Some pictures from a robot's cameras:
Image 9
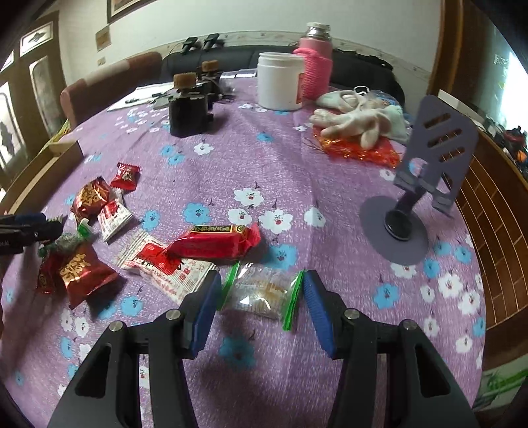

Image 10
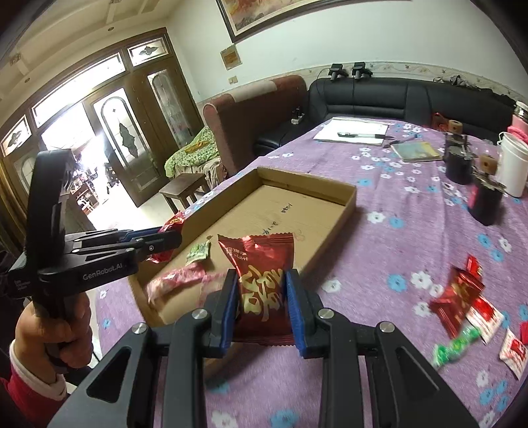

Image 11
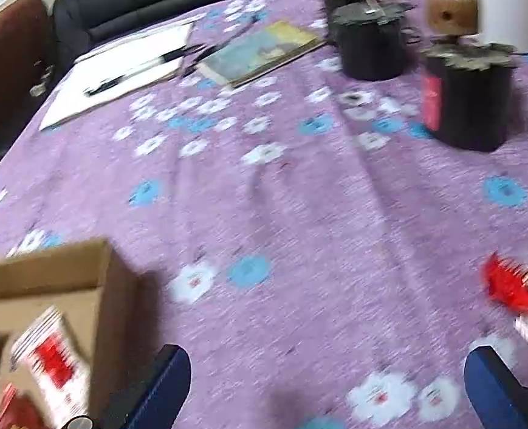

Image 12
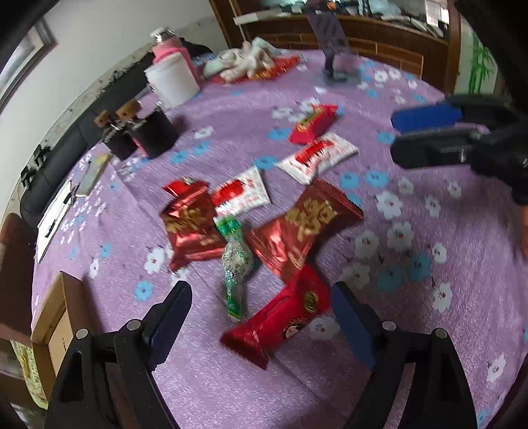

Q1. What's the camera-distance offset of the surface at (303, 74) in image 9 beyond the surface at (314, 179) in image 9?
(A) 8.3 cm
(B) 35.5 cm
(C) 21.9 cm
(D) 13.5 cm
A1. (A) 8.3 cm

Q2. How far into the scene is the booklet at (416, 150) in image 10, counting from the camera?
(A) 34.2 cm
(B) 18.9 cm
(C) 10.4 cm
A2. (A) 34.2 cm

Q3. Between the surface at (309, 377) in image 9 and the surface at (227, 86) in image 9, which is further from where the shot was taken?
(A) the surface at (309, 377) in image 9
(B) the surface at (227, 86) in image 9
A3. (B) the surface at (227, 86) in image 9

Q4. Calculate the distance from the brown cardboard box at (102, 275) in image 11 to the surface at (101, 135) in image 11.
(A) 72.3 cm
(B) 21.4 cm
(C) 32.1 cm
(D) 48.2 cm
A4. (B) 21.4 cm

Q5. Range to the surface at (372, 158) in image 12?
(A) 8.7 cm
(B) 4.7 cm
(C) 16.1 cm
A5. (C) 16.1 cm

